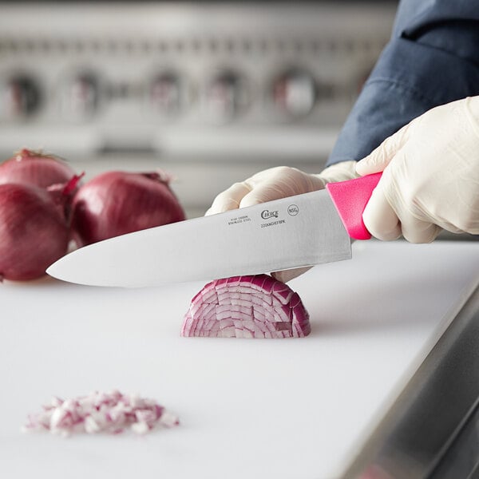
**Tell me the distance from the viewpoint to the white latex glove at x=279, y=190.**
98.3 cm

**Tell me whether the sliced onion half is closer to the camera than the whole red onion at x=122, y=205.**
Yep

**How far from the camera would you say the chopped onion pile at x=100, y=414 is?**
76.0 cm

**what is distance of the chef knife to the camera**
92.6 cm

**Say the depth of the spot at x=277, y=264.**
91.9 cm

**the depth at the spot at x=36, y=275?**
104.3 cm

